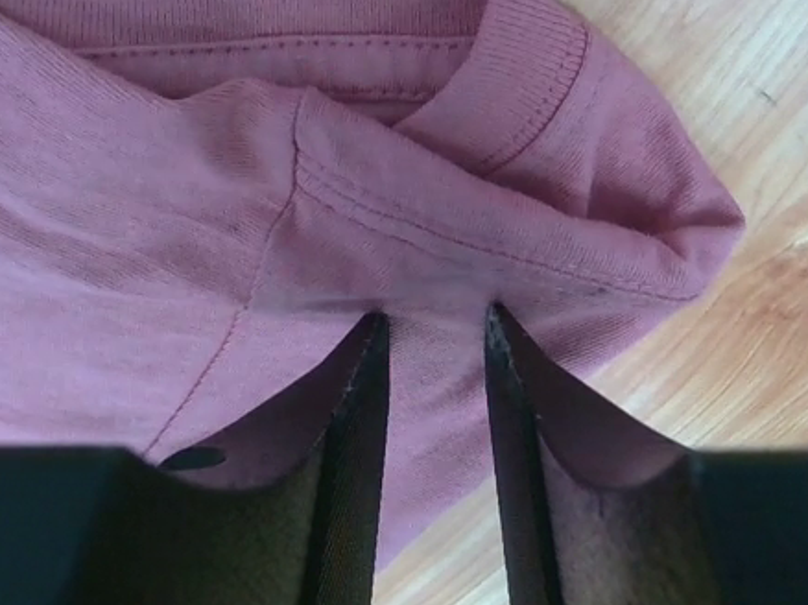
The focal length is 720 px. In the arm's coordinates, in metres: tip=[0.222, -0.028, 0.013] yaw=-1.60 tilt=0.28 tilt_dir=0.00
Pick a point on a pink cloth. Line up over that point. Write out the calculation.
Pink cloth: pixel (166, 148)
Spot straight below the gripper: (438, 326)
Error right in the picture ~ -0.046 m
Error up in the picture ~ 0.044 m
Picture right, in the arm's axes = (cos(yaw), sin(yaw)) = (cos(-1.60), sin(-1.60)) = (-0.029, -1.000)
Picture up, in the arm's axes = (-sin(yaw), cos(yaw)) = (1.000, -0.029)
Move = error right * picture right + error up * picture up = -0.046 * (-0.029, -1.000) + 0.044 * (1.000, -0.029) = (0.045, 0.045) m
New position = tip + move = (0.222, -0.028) + (0.045, 0.045) = (0.267, 0.017) m
Distance to move = sqrt(0.045**2 + 0.045**2) = 0.064 m
Lined up before moving (within 0.02 m)? 0.064 >= 0.02, so no
